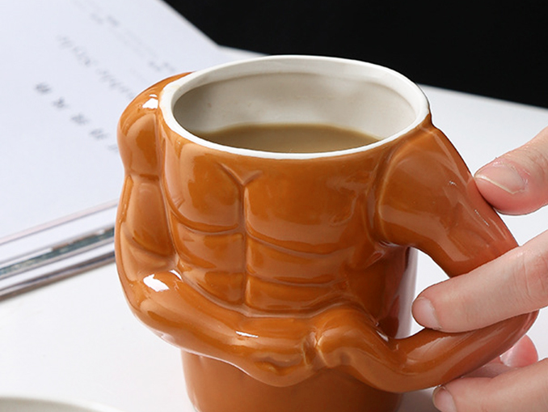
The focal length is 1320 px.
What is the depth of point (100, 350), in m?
0.490
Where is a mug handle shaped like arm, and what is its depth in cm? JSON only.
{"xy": [453, 242], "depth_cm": 41.2}
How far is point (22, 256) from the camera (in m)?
0.532
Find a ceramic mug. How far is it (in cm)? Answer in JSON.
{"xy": [300, 244], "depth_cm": 40.2}
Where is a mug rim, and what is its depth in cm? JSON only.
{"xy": [294, 67], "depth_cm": 44.9}
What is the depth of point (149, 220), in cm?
43.4
